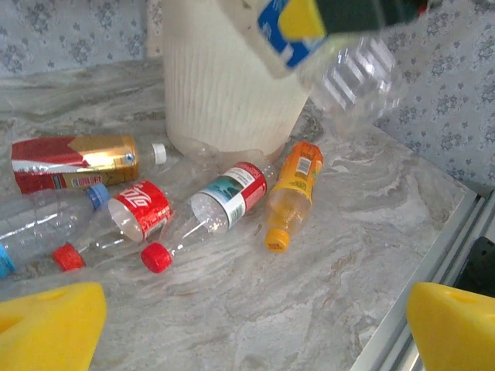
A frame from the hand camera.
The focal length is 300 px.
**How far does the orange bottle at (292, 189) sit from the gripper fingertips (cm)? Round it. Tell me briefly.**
My estimate: 33 cm.

